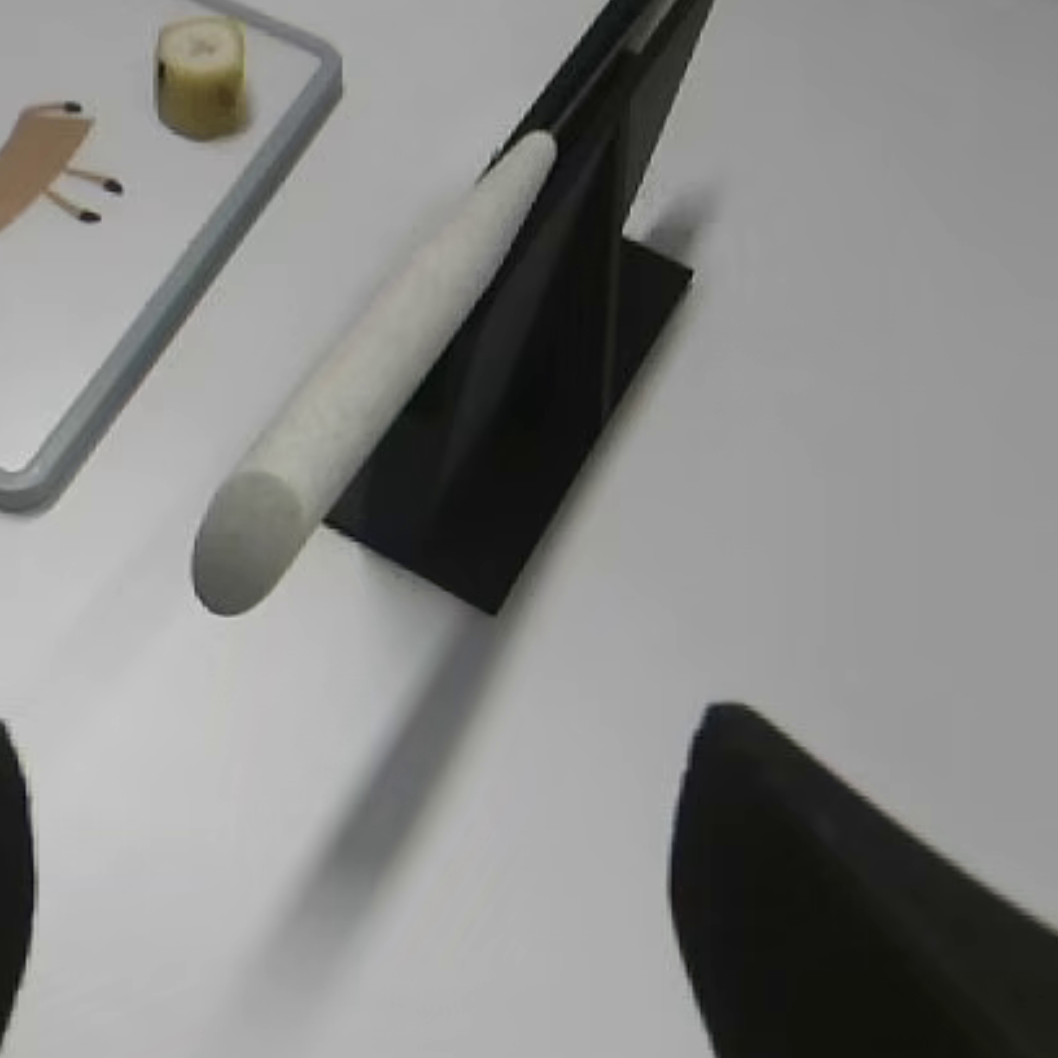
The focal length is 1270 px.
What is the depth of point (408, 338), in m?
0.24
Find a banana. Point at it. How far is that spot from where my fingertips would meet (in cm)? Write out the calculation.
Where the fingertips would meet: at (362, 814), depth ≈ 12.1 cm
Banana: at (200, 53), depth ≈ 43.3 cm
Forward = object depth - fingertip depth = 43.3 - 12.1 = 31.2 cm
Right of the fingertips ≈ -5.8 cm
Down from the fingertips ≈ -19.3 cm
Distance = √(forward² + right² + down²) = √(31.2² + (-5.8)² + (-19.3)²) = 37.1 cm
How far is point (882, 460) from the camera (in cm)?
41.9
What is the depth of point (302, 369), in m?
0.42
